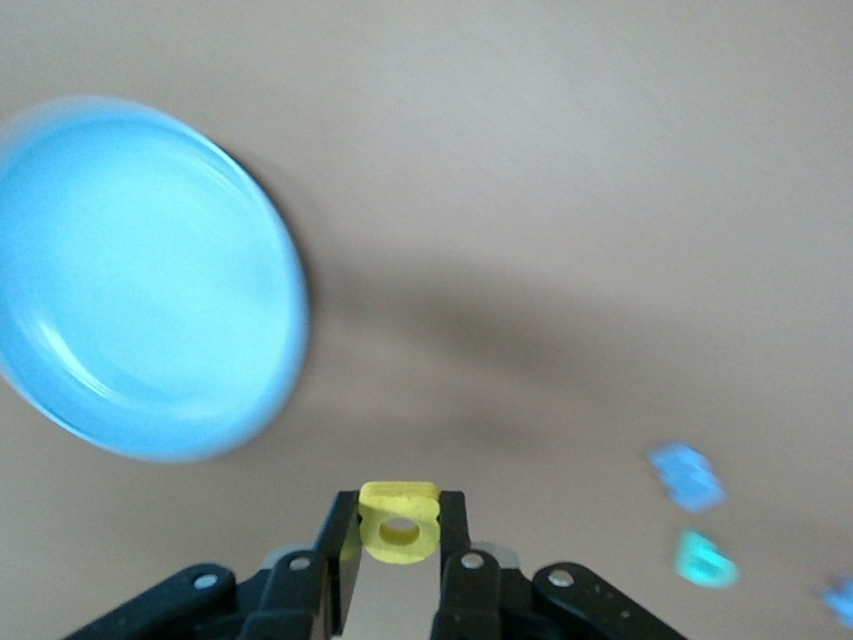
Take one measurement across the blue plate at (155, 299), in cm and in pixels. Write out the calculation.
Real span ≈ 19.8 cm
Edges: (154, 111), (154, 459)
Apparent span = 459 - 111 = 348 px
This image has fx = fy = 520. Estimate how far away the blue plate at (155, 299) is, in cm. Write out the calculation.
Depth = focal length * real span / apparent span = 520 * 19.8 / 348 = 29.6 cm
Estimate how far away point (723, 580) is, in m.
0.316
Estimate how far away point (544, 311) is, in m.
0.288
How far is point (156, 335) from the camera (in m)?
0.310
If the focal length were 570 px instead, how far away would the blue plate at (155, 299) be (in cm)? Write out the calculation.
Depth = focal length * real span / apparent span = 570 * 19.8 / 348 = 32.4 cm
